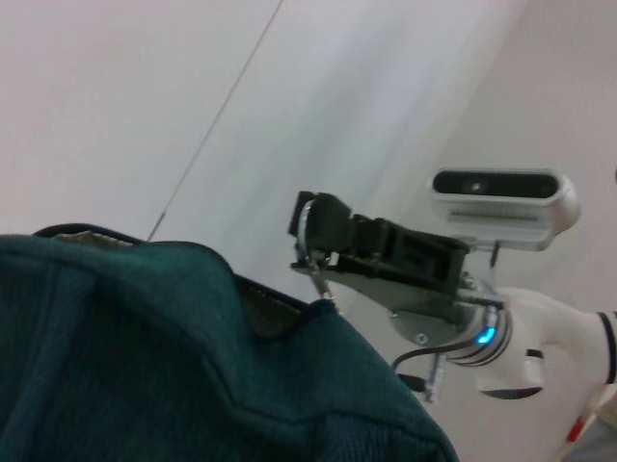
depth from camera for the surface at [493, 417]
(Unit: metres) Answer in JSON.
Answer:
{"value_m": 1.68}
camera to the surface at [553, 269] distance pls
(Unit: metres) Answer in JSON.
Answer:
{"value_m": 1.64}
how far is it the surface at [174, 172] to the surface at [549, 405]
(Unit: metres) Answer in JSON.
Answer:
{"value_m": 1.41}
